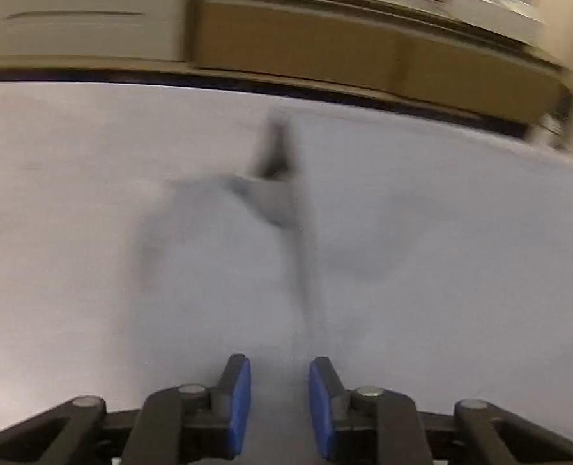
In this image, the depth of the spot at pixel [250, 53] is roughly 48 in.
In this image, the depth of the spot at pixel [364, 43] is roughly 48 in.
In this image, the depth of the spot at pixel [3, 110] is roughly 11 in.
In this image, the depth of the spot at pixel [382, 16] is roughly 46 in.
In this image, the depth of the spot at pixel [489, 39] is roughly 49 in.
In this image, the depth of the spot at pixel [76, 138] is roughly 10 in.
